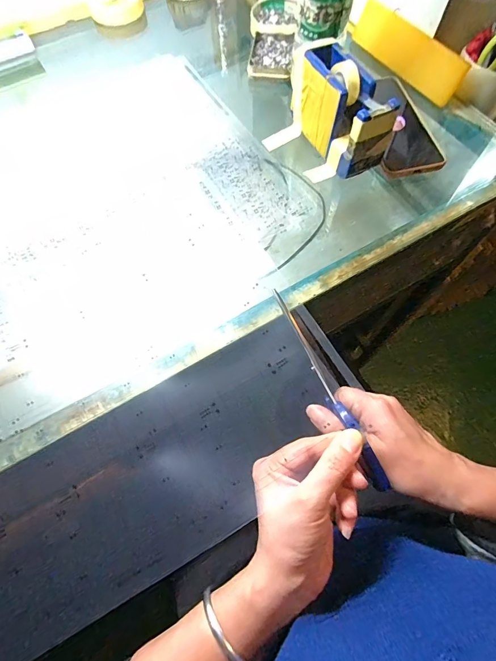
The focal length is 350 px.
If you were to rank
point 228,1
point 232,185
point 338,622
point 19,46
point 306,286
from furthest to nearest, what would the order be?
point 228,1 → point 19,46 → point 232,185 → point 306,286 → point 338,622

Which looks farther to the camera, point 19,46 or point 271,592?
point 19,46

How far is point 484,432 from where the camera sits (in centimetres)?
109.2

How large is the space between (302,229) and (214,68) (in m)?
0.463

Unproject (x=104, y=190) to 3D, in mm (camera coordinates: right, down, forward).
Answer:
(-174, -170, 428)

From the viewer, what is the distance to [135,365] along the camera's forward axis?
322 mm

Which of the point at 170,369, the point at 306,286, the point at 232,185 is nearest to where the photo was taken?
the point at 170,369

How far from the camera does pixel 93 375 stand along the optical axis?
321 millimetres

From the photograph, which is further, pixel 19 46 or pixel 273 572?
pixel 19 46

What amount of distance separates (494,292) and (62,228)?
3.499 ft

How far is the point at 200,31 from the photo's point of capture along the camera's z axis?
71.3 cm

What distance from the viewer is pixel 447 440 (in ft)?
3.569

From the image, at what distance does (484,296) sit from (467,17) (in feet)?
2.431

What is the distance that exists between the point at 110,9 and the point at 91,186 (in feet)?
1.209

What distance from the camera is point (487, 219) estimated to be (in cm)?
44.3

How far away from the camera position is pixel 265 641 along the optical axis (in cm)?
22.4

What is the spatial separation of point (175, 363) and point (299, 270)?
31.3 centimetres

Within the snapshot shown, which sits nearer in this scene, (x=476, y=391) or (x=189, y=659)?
(x=189, y=659)

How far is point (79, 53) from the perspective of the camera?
64.4cm

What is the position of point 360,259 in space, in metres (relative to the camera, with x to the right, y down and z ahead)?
(0.120, -0.076, 0.375)

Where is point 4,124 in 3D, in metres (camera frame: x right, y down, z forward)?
(-0.358, -0.303, 0.518)

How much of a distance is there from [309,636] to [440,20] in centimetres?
65.2

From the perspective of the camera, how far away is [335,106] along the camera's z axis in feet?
1.225
